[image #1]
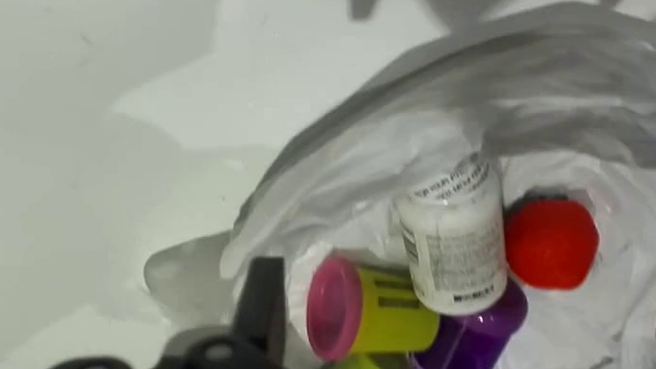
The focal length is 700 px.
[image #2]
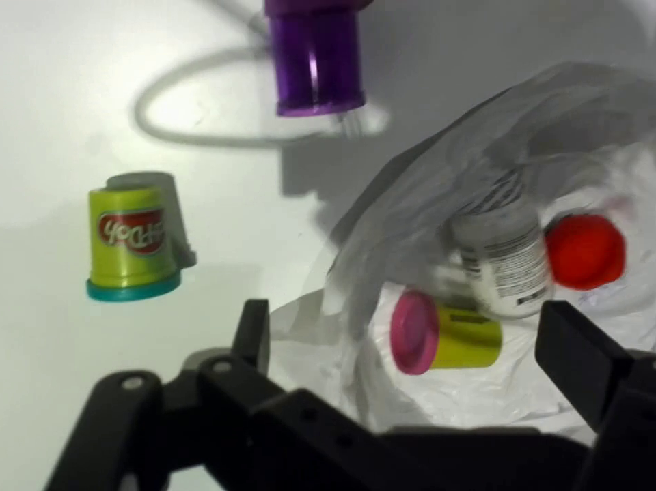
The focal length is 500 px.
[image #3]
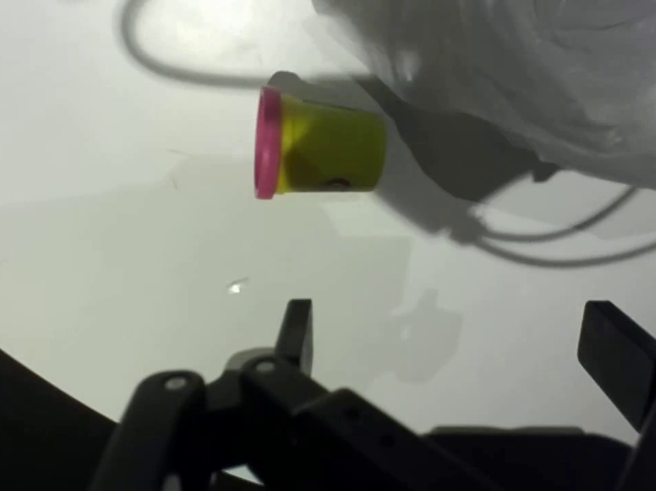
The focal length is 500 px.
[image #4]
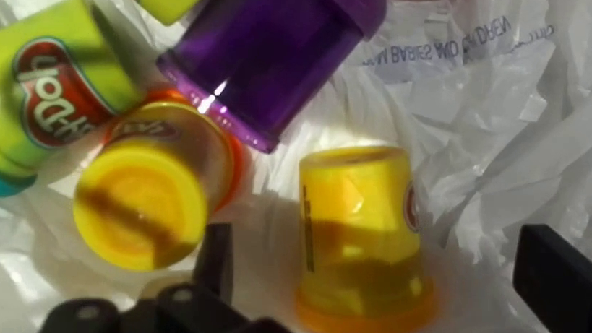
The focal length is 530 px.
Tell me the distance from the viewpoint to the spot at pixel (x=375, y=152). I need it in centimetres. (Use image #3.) 22.9cm
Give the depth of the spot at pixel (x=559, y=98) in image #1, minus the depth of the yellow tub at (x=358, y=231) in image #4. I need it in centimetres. 9.8cm
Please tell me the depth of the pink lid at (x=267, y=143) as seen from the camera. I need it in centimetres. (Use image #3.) 20.8cm
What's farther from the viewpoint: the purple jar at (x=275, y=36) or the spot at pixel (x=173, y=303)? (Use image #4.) the purple jar at (x=275, y=36)
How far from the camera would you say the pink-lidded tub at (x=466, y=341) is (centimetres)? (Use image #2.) 29.5cm
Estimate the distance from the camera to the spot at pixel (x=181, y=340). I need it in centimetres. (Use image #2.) 32.6cm
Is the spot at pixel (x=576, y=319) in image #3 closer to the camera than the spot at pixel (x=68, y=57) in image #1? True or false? false
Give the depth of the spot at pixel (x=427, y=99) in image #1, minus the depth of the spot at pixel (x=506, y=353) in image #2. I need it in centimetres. -7.8cm
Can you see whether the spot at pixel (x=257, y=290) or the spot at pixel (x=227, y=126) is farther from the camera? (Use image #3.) the spot at pixel (x=257, y=290)
